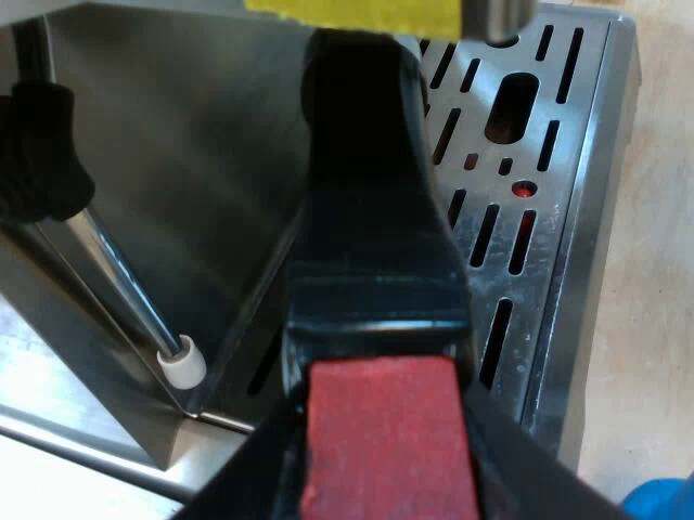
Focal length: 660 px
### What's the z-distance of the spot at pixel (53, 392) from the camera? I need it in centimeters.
Depth: 20 centimeters.

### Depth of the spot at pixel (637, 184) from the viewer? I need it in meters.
Its depth is about 0.36 meters.

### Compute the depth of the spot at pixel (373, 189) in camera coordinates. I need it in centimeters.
Around 11 centimeters.

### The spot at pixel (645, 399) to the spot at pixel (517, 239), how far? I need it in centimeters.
Straight line: 9 centimeters.

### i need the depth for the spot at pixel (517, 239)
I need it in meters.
0.27 meters from the camera.

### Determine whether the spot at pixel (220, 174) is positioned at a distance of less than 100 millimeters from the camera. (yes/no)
No.

